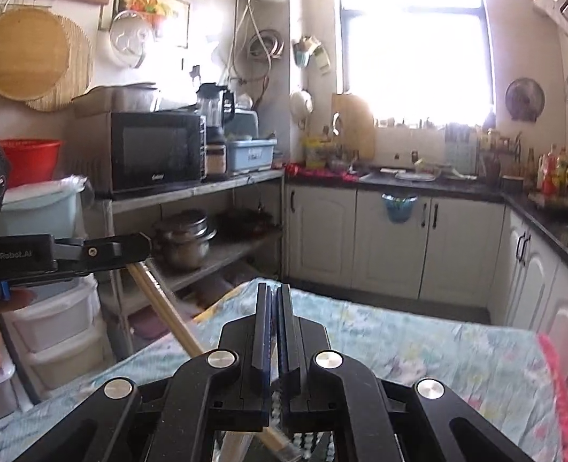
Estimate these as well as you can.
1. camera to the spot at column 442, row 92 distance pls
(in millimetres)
1914 mm
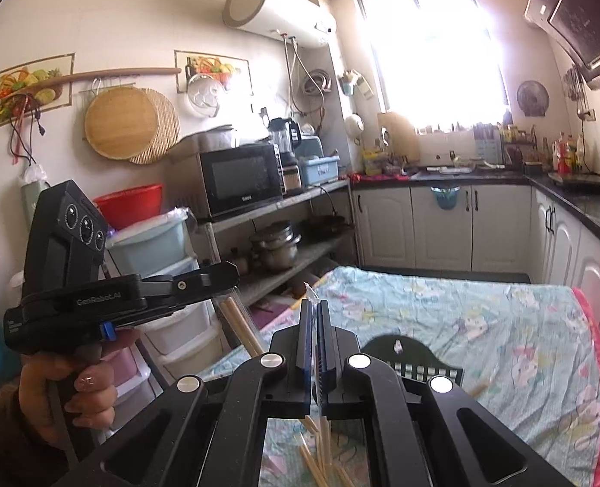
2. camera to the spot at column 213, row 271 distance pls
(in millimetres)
166 mm
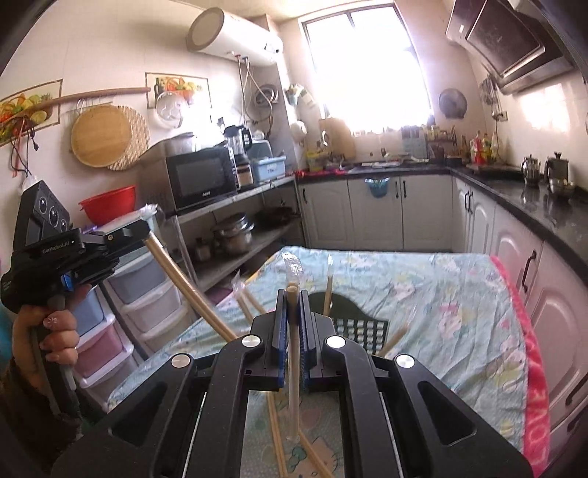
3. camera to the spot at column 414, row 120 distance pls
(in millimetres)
1689 mm
